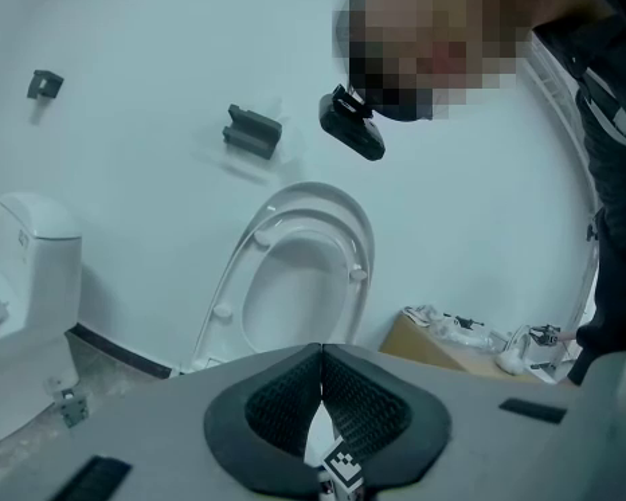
the surface at column 426, row 180 depth (from camera):
0.74 m
the surface at column 302, row 285 to the surface at column 386, row 227 straight line:
0.42 m
the surface at column 331, row 313 / the surface at column 426, row 180 distance:
0.66 m
more distant: the surface at column 298, row 282 or the surface at column 386, row 227:
the surface at column 386, row 227
the surface at column 218, row 85 distance to camera:
0.55 m
